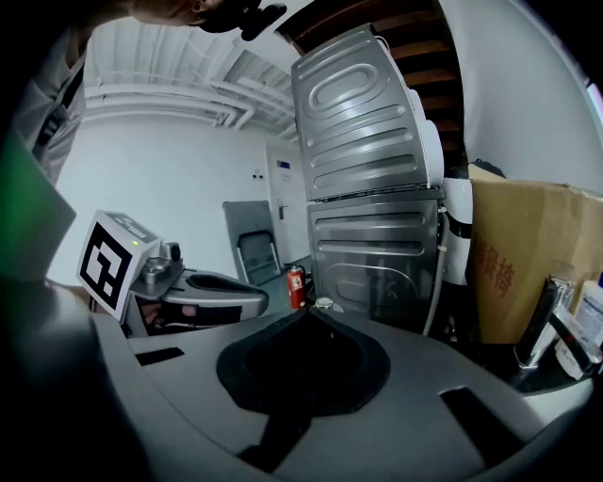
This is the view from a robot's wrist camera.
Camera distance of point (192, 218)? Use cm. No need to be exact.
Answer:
About 130 cm from the camera.
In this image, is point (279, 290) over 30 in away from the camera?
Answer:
yes
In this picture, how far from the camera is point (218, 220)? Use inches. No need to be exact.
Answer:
Depth: 60 in.
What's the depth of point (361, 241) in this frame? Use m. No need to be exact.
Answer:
0.50 m or so.
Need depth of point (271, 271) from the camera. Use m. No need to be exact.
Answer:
Somewhere near 1.93 m.
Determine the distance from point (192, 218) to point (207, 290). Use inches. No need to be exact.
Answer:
Around 66 in.
